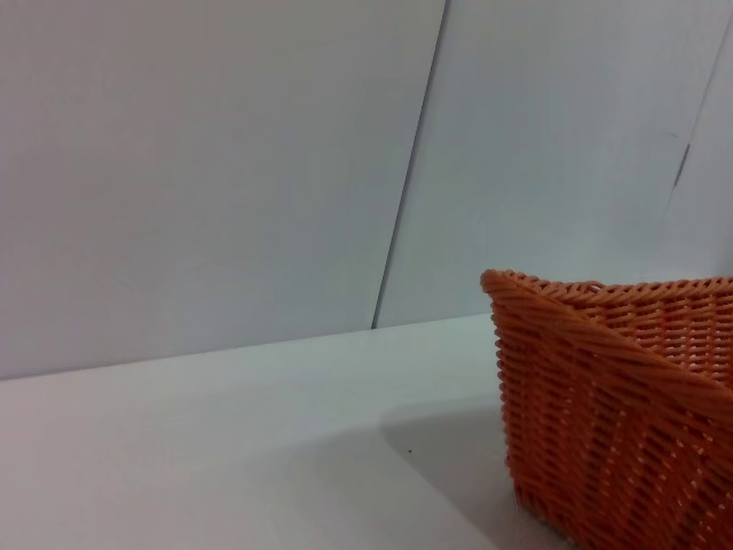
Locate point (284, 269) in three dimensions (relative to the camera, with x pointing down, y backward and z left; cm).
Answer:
(-0.5, -42.0, 4.5)

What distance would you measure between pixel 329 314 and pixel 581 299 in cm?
17.2

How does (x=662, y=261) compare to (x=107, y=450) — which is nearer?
(x=107, y=450)

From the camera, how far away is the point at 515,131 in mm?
493

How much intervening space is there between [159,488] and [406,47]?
0.271 metres

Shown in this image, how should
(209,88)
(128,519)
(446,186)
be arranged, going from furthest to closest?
(446,186) → (209,88) → (128,519)

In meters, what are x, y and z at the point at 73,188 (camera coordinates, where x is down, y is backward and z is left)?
(-0.041, -0.323, 0.131)

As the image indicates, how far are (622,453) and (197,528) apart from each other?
0.160 metres

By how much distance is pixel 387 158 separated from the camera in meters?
0.432

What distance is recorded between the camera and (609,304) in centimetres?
35.8

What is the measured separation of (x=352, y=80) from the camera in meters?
0.391

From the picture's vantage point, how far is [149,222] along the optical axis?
353mm

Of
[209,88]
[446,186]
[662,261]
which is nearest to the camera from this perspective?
[209,88]

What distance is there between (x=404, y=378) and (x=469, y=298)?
14.5 cm

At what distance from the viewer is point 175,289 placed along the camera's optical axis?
378 millimetres

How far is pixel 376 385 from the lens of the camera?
41.0 cm

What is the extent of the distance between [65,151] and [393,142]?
19.3 centimetres

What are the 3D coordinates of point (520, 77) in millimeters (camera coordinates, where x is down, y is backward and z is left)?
(-135, -471, -108)

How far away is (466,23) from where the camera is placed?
16.61 inches

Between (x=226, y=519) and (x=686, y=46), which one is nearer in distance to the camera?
(x=226, y=519)

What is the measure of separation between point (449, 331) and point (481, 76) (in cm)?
18.5

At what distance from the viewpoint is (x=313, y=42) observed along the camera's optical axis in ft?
1.201
